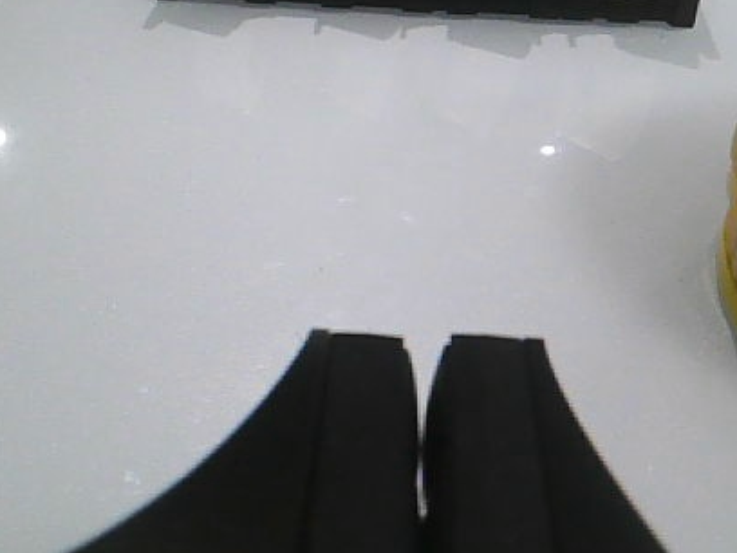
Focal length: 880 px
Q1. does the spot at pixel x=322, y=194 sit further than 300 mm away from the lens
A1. yes

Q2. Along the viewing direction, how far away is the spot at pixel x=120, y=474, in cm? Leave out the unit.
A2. 37.6

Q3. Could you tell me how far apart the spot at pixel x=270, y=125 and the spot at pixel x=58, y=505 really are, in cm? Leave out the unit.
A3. 26.5

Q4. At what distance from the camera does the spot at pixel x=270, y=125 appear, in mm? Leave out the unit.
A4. 550

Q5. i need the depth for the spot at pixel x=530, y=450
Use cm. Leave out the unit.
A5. 9.5

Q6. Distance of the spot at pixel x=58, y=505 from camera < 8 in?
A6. no

